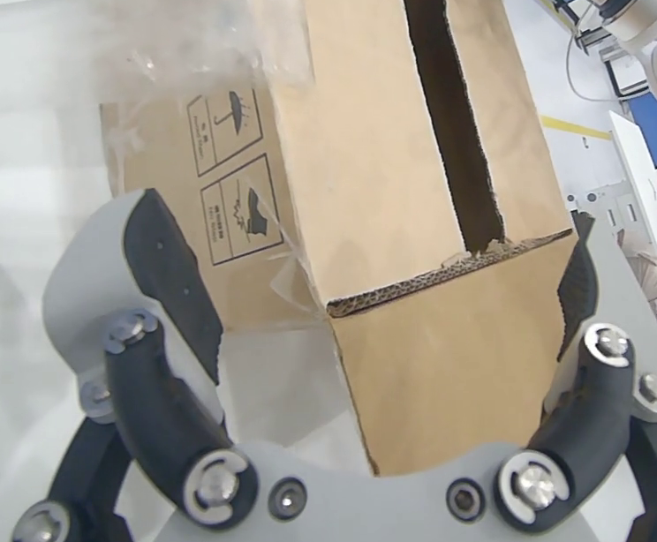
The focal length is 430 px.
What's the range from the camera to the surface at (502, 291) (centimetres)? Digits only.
22.8
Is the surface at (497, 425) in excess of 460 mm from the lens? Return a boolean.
False
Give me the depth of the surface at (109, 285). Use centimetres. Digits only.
8.9
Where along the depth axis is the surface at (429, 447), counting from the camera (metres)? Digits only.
0.168
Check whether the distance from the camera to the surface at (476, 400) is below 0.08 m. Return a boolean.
False
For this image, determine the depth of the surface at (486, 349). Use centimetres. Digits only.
20.6
